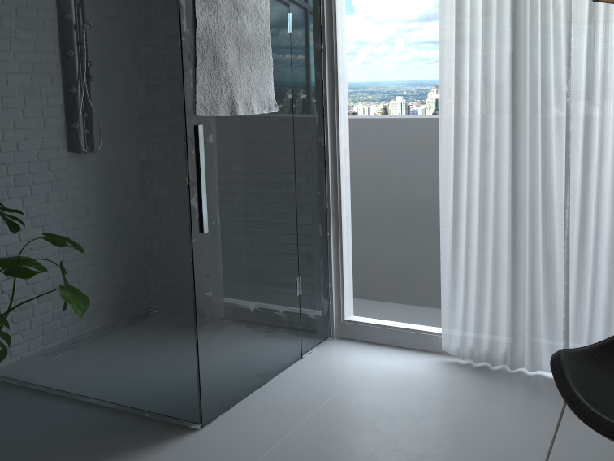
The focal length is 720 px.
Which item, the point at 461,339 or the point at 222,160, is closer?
the point at 222,160

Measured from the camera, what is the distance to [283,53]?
343 cm

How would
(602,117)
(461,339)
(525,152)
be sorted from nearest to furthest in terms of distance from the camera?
(602,117) → (525,152) → (461,339)

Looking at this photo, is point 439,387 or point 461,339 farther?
point 461,339

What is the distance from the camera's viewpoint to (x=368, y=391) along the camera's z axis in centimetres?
339

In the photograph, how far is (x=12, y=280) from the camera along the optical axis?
3527 millimetres

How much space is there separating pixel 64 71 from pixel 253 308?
135cm

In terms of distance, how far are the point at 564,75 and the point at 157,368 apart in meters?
2.22

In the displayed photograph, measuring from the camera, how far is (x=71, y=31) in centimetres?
304

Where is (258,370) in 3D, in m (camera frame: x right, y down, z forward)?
(-0.23, 0.66, 3.45)

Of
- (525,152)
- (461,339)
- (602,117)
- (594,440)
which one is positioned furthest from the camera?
(461,339)

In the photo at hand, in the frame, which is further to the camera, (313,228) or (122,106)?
(313,228)

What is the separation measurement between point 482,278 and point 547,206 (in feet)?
1.58

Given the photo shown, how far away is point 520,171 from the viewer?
3339 millimetres

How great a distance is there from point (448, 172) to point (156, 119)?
147 centimetres

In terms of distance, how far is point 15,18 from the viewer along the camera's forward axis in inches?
126

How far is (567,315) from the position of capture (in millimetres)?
3367

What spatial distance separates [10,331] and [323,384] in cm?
155

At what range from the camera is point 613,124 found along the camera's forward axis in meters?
3.12

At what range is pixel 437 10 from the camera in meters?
3.51

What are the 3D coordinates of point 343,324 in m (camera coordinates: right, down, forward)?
(0.20, 0.52, 4.07)

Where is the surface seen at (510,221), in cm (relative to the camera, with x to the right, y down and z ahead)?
(98, -4, 342)

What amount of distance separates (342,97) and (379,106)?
22 cm
